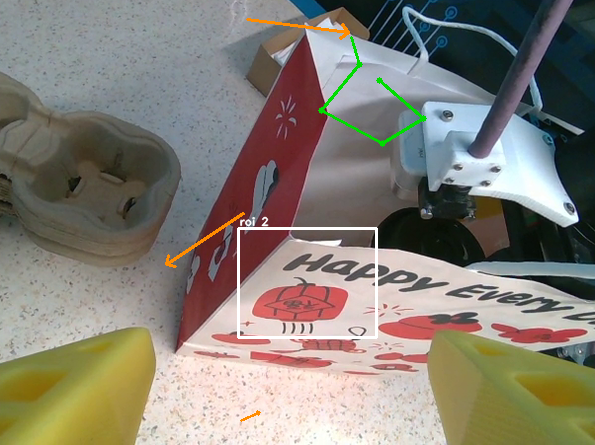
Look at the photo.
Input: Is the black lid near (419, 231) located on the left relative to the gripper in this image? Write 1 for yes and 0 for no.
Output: 0
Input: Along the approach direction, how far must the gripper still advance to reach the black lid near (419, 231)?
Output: 0.169 m
